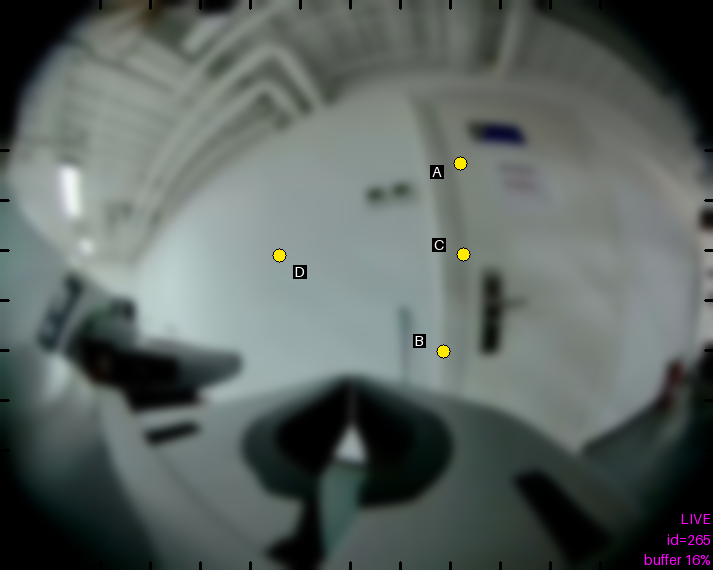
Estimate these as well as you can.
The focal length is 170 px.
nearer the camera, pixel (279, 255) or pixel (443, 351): pixel (443, 351)
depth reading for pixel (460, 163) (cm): 59.3
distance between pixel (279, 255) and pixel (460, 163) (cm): 99.5
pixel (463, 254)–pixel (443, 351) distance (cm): 39.9
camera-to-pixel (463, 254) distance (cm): 60.5
